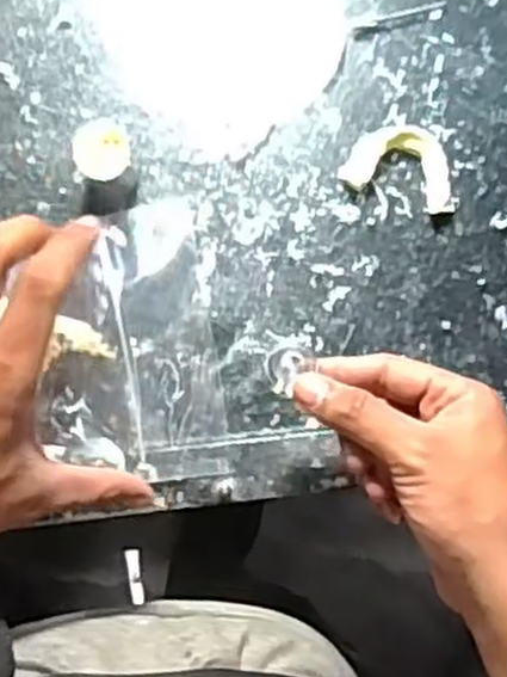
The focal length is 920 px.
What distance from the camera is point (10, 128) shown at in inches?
19.21

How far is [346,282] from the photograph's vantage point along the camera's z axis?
0.49 m

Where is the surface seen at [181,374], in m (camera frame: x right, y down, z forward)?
(-0.036, 0.020, 0.483)

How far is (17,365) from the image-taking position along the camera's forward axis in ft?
1.25

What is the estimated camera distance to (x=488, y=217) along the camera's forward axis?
0.49 meters

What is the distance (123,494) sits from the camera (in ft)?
1.41

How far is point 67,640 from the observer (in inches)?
17.34

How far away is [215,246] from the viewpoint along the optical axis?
48.4 cm

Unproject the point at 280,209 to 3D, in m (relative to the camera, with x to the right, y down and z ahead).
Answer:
(0.015, -0.066, 0.488)

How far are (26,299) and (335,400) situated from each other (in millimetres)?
136

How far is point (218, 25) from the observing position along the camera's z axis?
0.49 m

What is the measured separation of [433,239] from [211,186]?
11.9 centimetres

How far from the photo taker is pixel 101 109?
0.49 m

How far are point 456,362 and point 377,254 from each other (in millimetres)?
71

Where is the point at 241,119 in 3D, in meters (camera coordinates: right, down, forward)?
(-0.005, -0.111, 0.492)

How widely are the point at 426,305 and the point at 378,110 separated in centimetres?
10.4

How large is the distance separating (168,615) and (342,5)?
0.33 m
